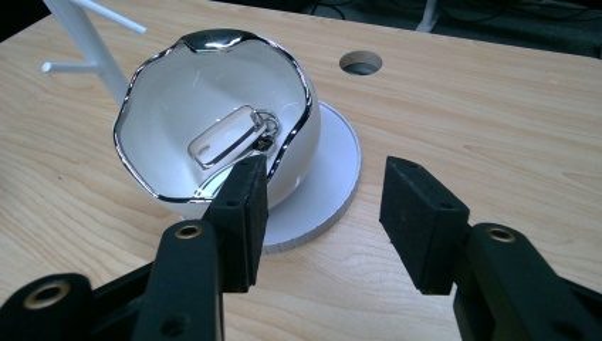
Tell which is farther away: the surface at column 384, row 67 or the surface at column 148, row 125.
surface at column 384, row 67

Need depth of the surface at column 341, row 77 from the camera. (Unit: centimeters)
34.5

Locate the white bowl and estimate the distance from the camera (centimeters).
column 213, row 112, 26.4 centimeters

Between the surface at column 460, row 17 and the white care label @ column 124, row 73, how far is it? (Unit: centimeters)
not in frame

